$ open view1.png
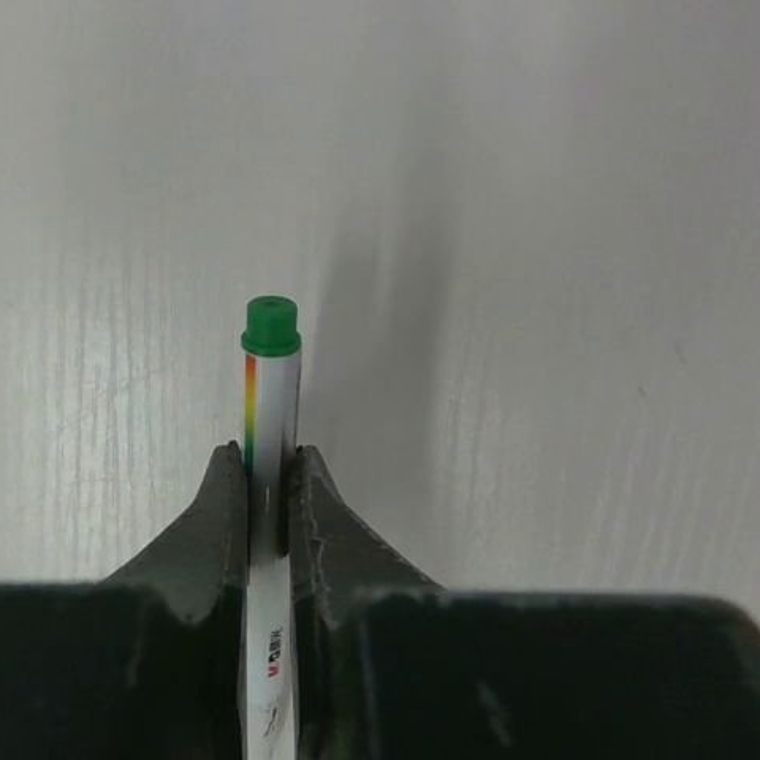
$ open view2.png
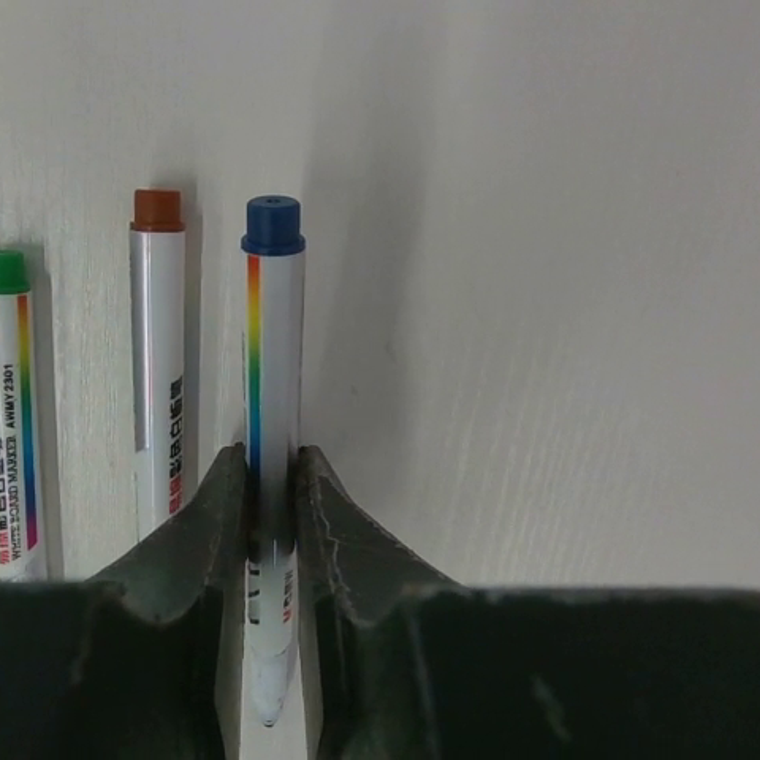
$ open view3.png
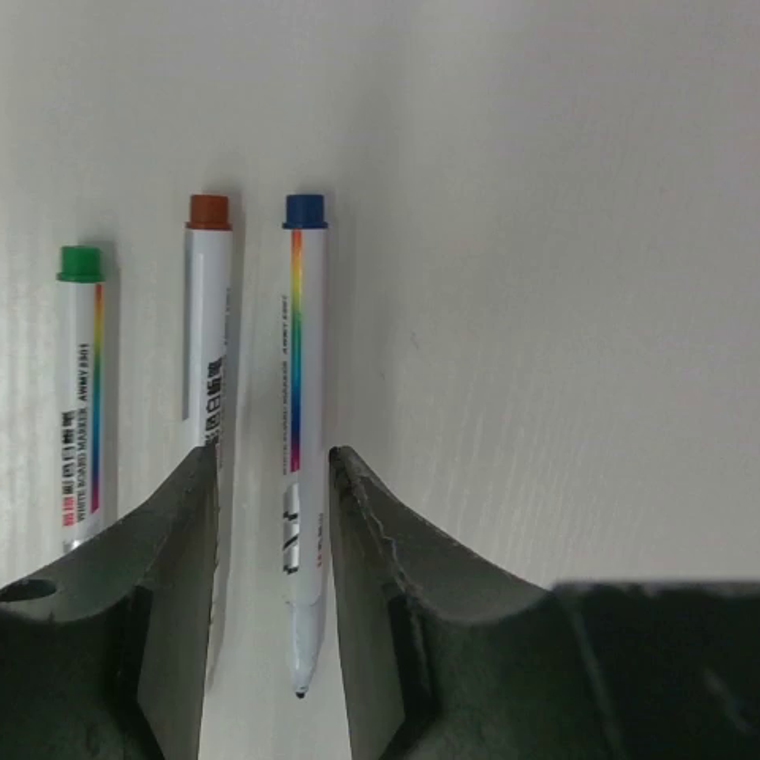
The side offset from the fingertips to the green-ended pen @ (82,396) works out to five centimetres to the left.
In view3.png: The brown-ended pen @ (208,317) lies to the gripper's left.
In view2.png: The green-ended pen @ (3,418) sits six centimetres from the gripper's fingertips.
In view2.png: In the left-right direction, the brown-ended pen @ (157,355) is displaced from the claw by two centimetres to the left.
